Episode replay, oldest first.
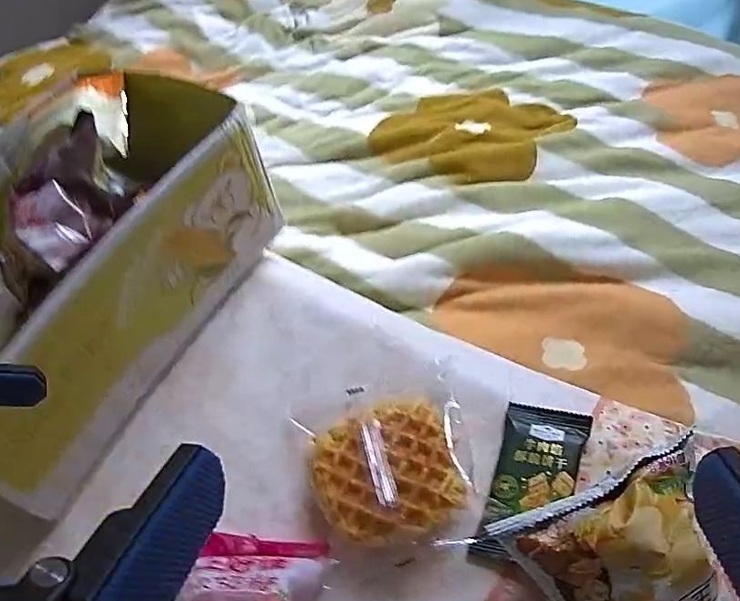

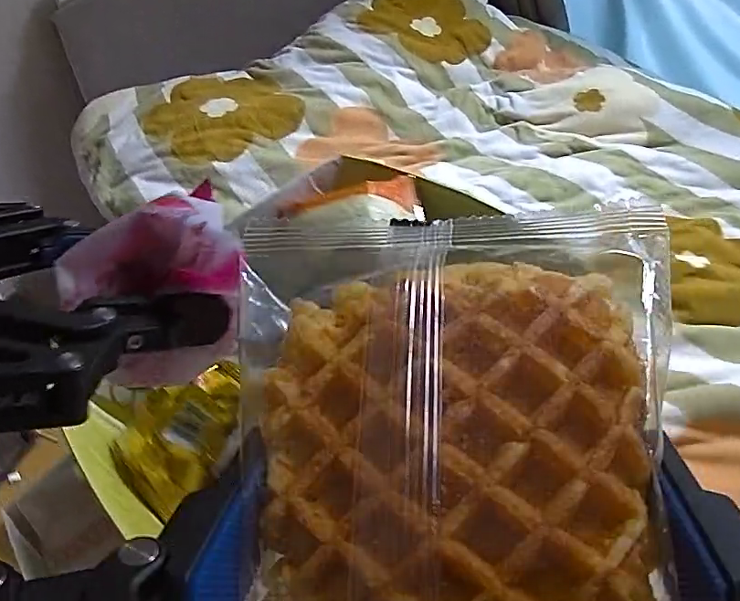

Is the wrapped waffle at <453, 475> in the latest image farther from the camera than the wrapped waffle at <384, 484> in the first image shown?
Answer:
Nope.
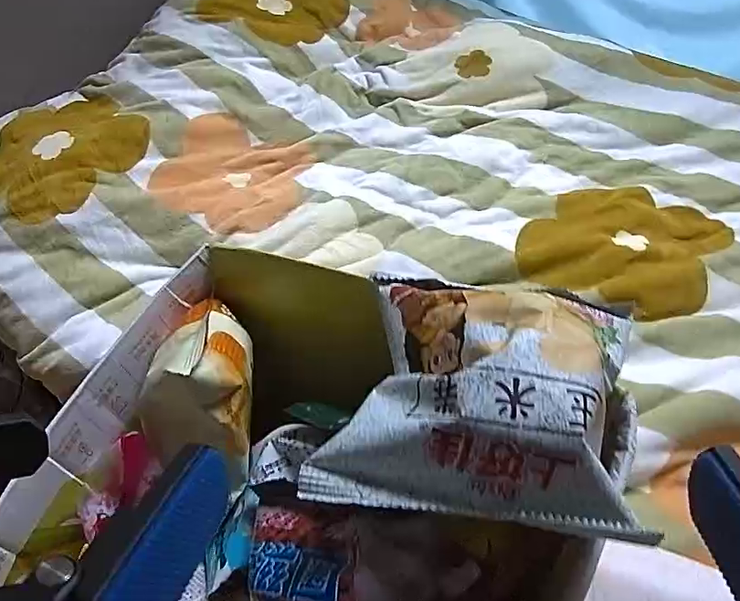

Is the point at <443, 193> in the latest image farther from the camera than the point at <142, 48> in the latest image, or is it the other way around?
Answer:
point at <142, 48> in the latest image
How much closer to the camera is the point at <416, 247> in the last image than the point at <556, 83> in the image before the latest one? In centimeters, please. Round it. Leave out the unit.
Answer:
36
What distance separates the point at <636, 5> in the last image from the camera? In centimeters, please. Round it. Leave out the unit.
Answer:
103
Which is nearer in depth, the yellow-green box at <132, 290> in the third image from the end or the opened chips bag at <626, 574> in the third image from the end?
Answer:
opened chips bag
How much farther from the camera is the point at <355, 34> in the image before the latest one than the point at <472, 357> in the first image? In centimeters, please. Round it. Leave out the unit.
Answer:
77
